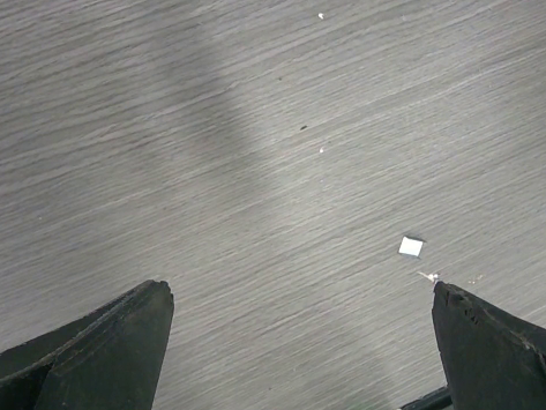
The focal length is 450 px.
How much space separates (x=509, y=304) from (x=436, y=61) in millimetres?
194

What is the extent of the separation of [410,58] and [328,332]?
0.602 ft

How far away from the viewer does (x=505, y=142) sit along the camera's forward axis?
0.294 metres

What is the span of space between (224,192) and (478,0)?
0.188m

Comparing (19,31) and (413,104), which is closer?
(19,31)

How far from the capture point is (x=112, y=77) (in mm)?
240

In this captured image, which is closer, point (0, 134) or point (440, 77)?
point (0, 134)

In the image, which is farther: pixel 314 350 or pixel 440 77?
pixel 314 350

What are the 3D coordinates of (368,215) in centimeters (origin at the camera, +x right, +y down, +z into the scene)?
(6.2, 0.7, 28.9)

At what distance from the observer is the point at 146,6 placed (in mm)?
234

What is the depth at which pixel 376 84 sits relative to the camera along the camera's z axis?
26.7 cm

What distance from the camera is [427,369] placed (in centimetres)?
33.4

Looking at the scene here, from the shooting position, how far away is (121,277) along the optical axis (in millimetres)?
268

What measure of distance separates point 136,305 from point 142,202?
145mm

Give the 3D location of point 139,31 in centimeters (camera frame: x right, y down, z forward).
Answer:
(-6.6, -8.6, 23.7)

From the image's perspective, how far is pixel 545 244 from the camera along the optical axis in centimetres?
32.5

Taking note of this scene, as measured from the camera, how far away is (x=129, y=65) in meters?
0.240

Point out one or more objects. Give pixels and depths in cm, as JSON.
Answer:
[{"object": "small white scrap", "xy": [411, 247], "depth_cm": 30.1}]
